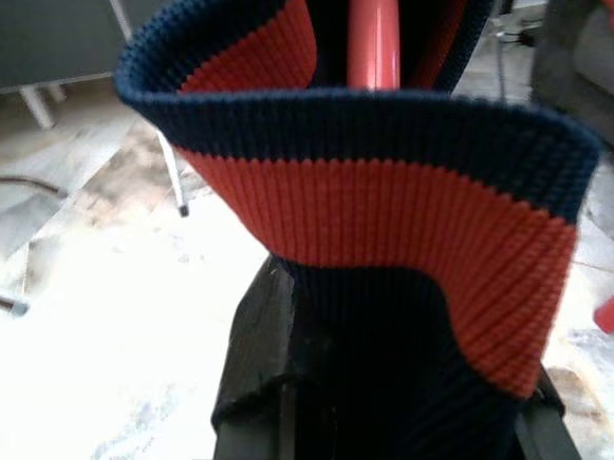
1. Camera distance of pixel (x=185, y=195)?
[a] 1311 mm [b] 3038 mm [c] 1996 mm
a
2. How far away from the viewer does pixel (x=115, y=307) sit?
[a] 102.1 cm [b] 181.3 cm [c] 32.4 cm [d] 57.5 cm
a
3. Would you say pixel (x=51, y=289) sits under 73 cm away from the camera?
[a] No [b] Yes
a
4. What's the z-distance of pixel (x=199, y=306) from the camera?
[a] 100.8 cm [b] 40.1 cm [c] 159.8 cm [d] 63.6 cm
a
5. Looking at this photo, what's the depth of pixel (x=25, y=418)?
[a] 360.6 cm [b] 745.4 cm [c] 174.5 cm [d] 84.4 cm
d
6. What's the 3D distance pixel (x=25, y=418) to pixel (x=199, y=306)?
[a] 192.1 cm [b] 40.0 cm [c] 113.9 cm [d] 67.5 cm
b
